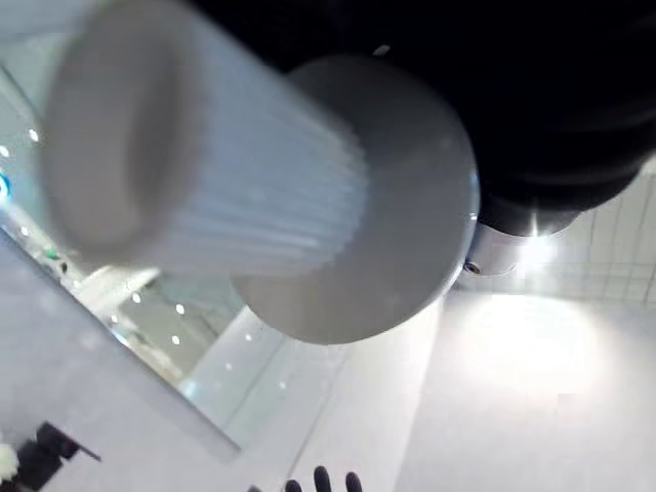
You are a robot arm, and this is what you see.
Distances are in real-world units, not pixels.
Query: distance between point (416, 470) and point (558, 453)? Round it.
Result: 46 cm
Query: distance between point (299, 378) and point (314, 169)? Round it.
Result: 77 cm
Query: distance between point (446, 428) and point (460, 425)? Round it.
Result: 5 cm
Query: Work out whether point (446, 428) or point (299, 378) is the more distant one.
Result: Point (446, 428)
Query: Looking at this photo, is point (314, 169) or point (460, 425) farther from where the picture was taken?
Result: Point (460, 425)
Query: Which is closer to where the photo was taken from, point (558, 453) or point (283, 248)?
Result: Point (283, 248)
Query: In this picture, how far from the camera is point (416, 470)? Round it.
Result: 105 cm
